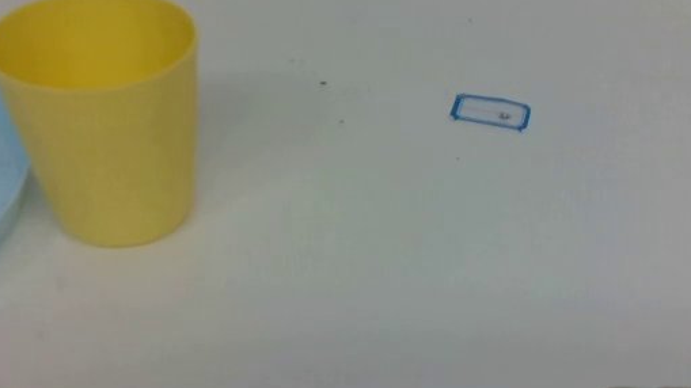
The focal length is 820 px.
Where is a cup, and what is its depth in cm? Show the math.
Location: (102, 115)
Edges: (12, 118), (196, 118)
Size in the image = 196 - 12 = 184 px
Real size ≈ 6.6 cm
Distance from the camera = focal length · real size / size in the image = 820 · 6.6 / 184 = 29.4 cm
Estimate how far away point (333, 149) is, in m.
0.389
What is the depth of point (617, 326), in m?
0.311
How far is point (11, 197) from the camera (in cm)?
32.9
